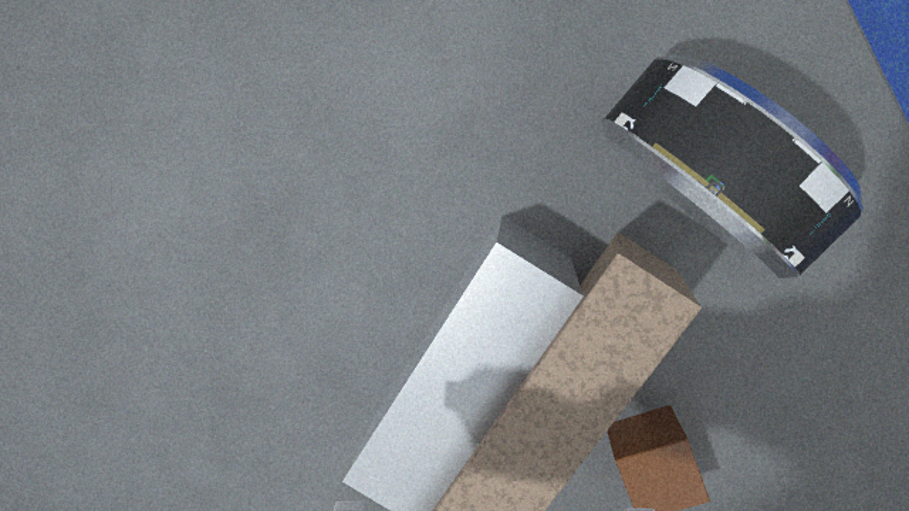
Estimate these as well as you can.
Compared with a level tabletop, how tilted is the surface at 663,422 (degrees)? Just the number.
90
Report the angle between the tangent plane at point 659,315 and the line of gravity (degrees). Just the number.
80
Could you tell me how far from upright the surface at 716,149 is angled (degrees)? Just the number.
66
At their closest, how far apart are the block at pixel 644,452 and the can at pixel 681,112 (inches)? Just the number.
3.0
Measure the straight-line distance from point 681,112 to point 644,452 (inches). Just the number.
5.7
